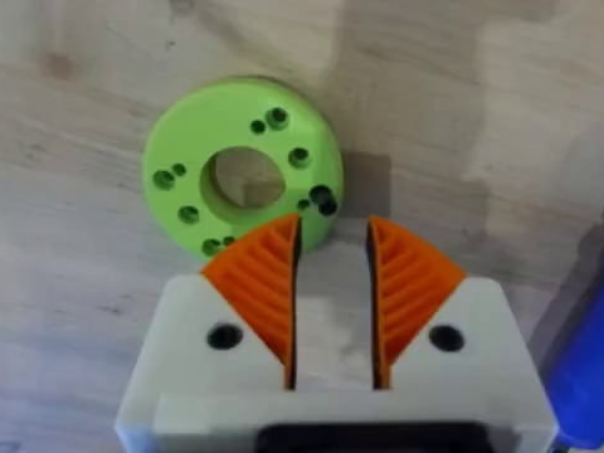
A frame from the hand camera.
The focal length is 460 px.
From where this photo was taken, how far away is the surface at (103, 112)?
0.214 m.
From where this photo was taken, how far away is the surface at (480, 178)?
0.219 m.
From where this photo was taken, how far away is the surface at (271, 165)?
0.218 m.
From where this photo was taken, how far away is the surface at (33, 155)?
0.224 m.
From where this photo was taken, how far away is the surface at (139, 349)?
0.272 m.
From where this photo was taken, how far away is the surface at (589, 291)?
0.243 m.
